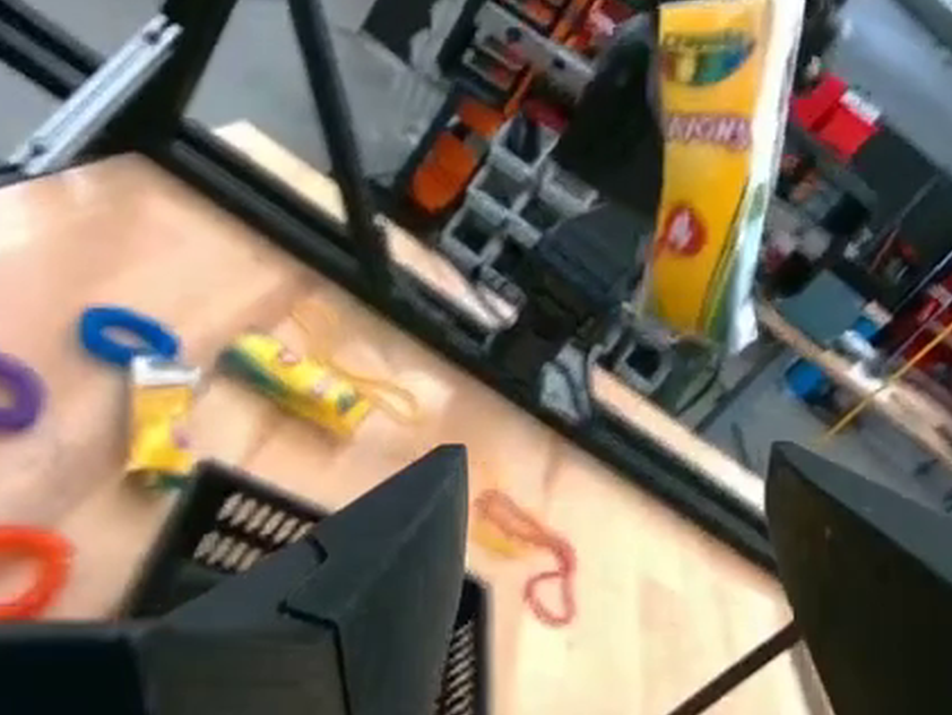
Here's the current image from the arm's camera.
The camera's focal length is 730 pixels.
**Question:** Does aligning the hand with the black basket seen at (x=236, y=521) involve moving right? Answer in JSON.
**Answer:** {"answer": false}

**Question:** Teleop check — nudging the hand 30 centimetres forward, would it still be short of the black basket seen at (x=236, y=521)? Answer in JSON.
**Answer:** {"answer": false}

